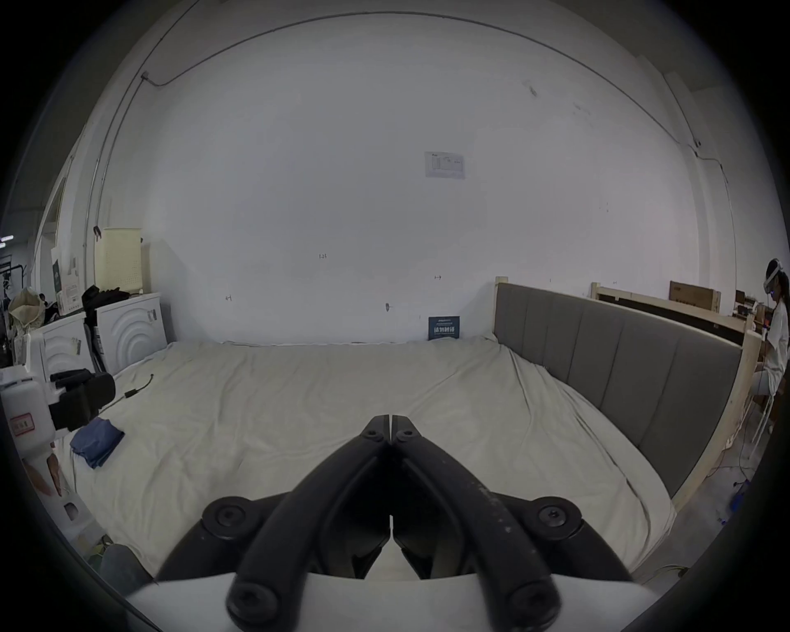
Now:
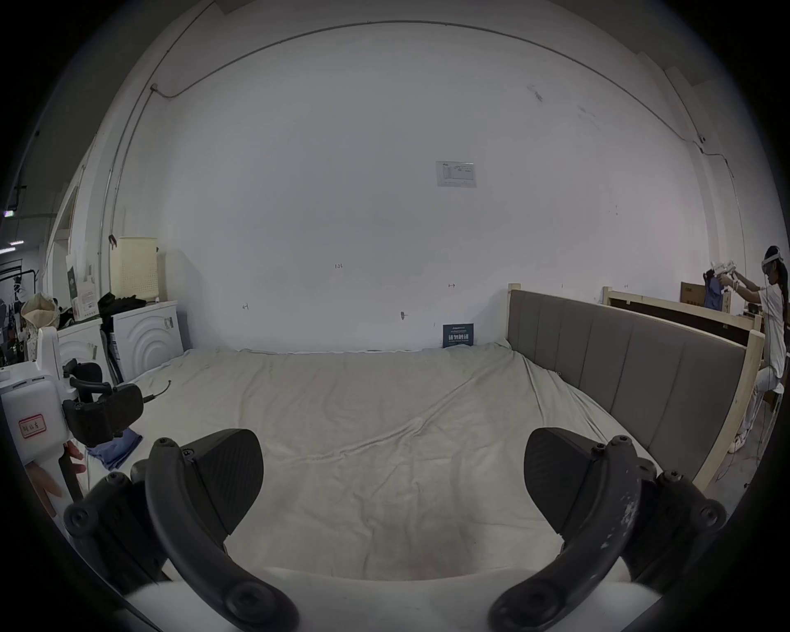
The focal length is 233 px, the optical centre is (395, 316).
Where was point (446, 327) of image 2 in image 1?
[431, 320]
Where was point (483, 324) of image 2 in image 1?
[469, 317]
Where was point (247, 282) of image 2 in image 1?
[230, 273]
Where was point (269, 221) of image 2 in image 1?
[253, 210]
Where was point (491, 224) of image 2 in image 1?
[479, 216]
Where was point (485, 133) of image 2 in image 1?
[477, 125]
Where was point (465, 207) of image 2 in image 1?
[454, 198]
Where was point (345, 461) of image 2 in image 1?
[325, 457]
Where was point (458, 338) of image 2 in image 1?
[443, 330]
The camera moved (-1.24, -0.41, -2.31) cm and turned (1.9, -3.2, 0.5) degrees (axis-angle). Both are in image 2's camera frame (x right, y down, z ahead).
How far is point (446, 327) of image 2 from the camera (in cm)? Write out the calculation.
Match in image 1: (431, 320)
Lens distortion: small
Corrected for the turn = (431, 320) rotated by (-1.9, 3.2, -0.5) degrees = (445, 327)
Shift in x = 445 - 446 = -1 px, too small to triangulate
Estimated depth ≈ 127.7 cm
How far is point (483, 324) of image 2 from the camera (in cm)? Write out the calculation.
Match in image 1: (469, 317)
Lens distortion: small
Corrected for the turn = (469, 317) rotated by (-1.9, 3.2, -0.5) degrees = (484, 324)
Shift in x = 484 - 483 = 1 px, too small to triangulate
Estimated depth ≈ 127.0 cm
